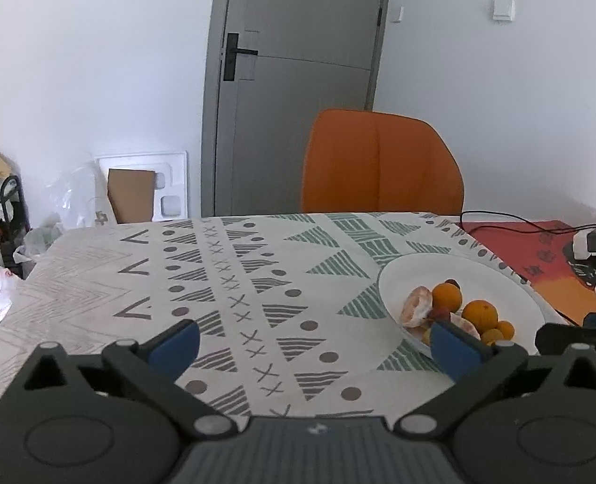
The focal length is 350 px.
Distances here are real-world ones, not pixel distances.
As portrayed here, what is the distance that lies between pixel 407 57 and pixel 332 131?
96.7cm

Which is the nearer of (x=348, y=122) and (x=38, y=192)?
(x=348, y=122)

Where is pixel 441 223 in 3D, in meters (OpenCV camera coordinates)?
(0.266, -0.034, 0.613)

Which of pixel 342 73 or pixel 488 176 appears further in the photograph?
pixel 342 73

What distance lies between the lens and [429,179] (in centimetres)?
89.2

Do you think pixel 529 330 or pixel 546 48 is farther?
pixel 546 48

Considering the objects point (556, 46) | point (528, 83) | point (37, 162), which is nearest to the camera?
point (556, 46)

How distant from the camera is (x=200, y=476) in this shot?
0.045 m

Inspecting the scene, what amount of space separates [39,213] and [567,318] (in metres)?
2.058

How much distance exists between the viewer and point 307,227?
0.547m

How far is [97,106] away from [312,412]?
5.394ft

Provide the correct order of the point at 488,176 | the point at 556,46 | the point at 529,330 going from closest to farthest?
the point at 529,330
the point at 556,46
the point at 488,176

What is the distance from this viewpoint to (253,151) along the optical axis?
1.700 meters

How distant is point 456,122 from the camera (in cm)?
119.4

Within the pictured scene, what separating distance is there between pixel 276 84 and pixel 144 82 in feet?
2.080

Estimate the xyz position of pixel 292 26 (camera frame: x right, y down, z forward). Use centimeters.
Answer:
(-3.8, -103.3, 145.5)

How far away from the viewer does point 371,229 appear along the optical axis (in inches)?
22.25

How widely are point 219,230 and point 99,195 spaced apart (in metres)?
1.198

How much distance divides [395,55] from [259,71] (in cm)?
67.3

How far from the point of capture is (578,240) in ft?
1.828

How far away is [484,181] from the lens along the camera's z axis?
109.5cm

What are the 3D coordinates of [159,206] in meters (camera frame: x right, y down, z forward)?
(-0.692, -0.173, 1.646)

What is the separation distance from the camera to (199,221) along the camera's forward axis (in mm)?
534
